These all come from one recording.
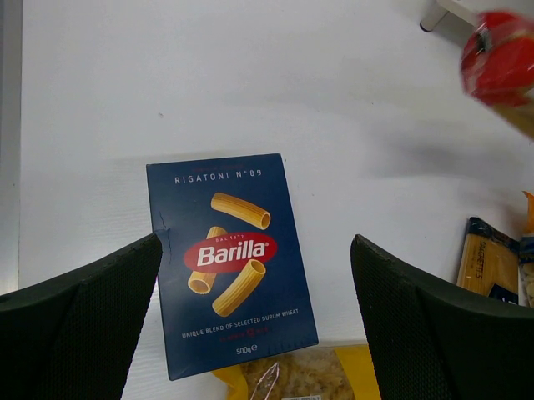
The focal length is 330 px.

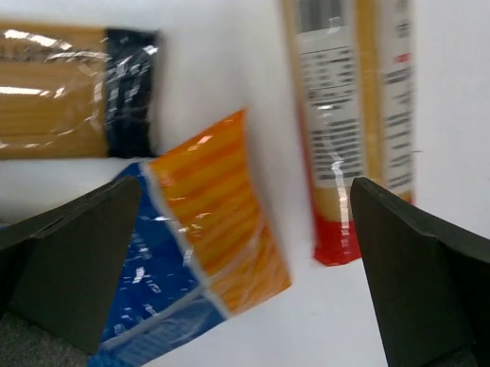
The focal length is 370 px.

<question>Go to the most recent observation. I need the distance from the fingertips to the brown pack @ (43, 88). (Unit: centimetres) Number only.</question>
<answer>12.2</answer>
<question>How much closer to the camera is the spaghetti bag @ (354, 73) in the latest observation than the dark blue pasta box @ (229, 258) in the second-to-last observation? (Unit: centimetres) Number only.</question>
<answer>8.2</answer>
